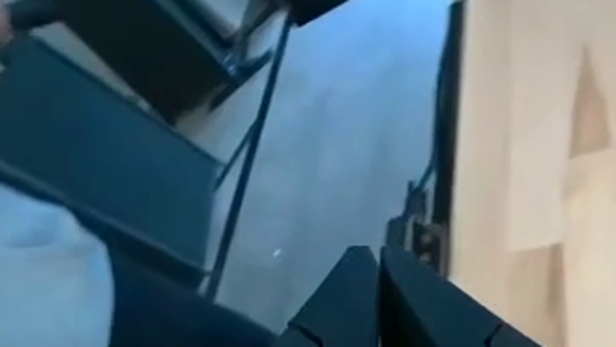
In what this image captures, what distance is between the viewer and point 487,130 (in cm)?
52.9

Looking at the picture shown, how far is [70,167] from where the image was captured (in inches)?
81.25

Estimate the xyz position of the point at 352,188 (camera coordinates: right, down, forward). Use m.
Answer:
(0.146, 0.047, 1.947)

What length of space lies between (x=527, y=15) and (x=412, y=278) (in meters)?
0.544

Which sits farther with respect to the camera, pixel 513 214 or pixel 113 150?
pixel 113 150

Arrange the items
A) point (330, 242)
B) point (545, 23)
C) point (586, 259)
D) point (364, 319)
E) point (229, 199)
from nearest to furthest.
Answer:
point (364, 319)
point (586, 259)
point (545, 23)
point (330, 242)
point (229, 199)

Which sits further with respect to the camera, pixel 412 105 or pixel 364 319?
pixel 412 105

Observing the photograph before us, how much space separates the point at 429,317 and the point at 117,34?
3032 millimetres

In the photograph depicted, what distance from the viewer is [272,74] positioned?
2772 mm

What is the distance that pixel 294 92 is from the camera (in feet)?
8.330

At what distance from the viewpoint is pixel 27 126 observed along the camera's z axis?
202.6 centimetres

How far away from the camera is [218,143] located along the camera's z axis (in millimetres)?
2780

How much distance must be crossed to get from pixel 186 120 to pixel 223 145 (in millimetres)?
533

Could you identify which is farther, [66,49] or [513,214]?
[66,49]

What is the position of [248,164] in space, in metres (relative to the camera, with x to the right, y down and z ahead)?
(-0.241, -0.039, 2.490)

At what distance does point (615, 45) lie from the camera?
1.571ft

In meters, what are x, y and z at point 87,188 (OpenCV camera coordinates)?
(-0.743, 0.050, 2.073)

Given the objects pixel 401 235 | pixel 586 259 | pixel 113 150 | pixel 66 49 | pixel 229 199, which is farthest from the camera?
pixel 66 49

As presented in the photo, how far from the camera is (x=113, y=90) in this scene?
2.406 metres

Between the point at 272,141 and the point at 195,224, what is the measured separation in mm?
443

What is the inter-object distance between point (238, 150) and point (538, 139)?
2.177 meters

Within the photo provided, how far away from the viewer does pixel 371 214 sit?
1820 mm

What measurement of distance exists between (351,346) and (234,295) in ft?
6.791
